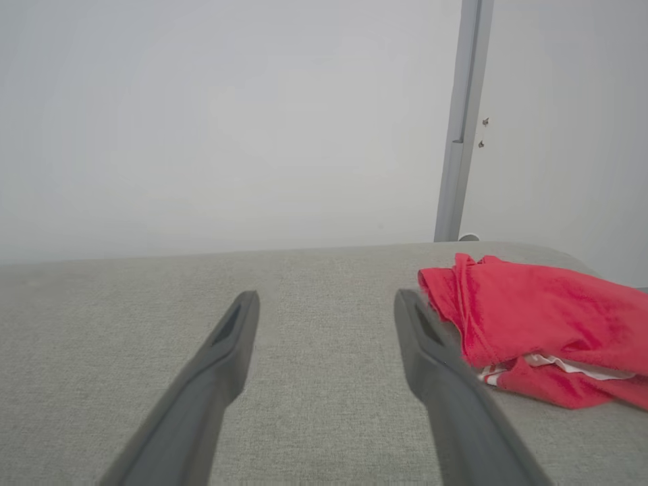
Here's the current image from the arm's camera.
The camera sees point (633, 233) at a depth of 709 mm.
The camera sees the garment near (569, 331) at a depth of 245 mm.
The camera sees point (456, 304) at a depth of 288 mm.
